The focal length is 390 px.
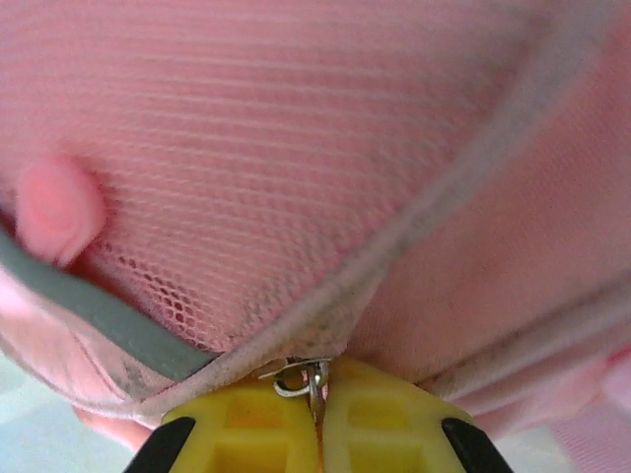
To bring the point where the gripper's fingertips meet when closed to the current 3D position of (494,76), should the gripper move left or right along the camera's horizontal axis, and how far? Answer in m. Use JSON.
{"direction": "right", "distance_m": 0.029}

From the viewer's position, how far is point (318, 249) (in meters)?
0.072

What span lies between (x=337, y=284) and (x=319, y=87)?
1.41 inches

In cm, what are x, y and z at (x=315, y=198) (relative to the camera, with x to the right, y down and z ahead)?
(0.0, -0.7, 7.0)

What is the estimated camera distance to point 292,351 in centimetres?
8.1

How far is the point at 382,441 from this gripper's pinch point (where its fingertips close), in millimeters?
37

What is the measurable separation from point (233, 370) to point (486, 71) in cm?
7.3

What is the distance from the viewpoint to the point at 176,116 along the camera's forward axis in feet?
0.241

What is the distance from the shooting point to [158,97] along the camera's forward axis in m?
0.074

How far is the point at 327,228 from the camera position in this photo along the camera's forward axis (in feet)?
0.233

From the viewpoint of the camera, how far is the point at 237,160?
0.072m

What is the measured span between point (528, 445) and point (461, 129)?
153mm

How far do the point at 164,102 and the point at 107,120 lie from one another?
14 mm

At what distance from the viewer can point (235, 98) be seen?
0.070 metres

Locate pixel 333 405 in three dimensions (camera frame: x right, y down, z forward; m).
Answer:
(0.004, 0.030, 0.067)

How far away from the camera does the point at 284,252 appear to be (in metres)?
0.073

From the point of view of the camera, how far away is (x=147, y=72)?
7.4cm

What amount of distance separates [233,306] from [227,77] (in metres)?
0.044

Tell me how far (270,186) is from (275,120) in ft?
0.039

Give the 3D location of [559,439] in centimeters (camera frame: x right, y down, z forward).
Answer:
(9.9, 8.2, 15.3)

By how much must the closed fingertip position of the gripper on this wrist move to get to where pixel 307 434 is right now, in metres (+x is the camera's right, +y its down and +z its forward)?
(-0.002, -0.003, -0.035)
